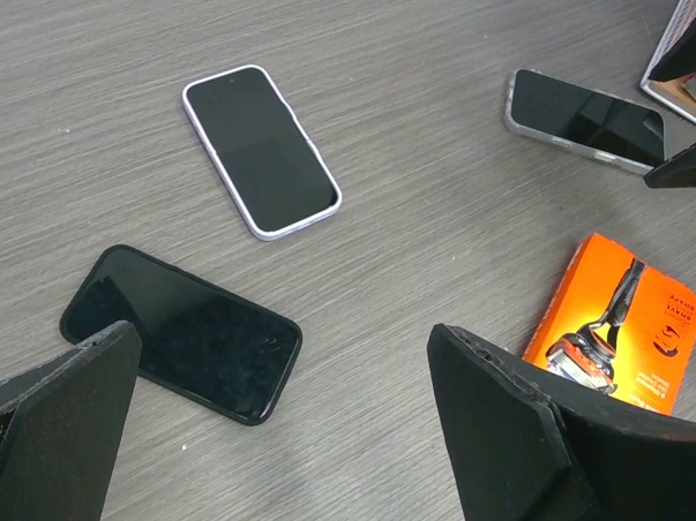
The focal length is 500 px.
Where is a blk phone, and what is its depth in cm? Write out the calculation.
Location: (219, 350)
Edge pixels: (82, 285), (285, 381)
Size in pixels = √((285 − 82)² + (381 − 285)²) = 225 px
Real size ≈ 15.2 cm
Depth = focal length × real size ÷ size in pixels = 500 × 15.2 ÷ 225 = 33.8 cm
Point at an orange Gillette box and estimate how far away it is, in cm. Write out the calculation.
Location: (614, 338)
Edge pixels: (555, 294), (688, 360)
Size in pixels = √((688 − 555)² + (360 − 294)²) = 148 px
Real size ≈ 10.4 cm
Depth = focal length × real size ÷ size in pixels = 500 × 10.4 ÷ 148 = 35.1 cm
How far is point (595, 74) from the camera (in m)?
0.489
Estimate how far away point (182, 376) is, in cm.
32.3
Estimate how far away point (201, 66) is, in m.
0.428
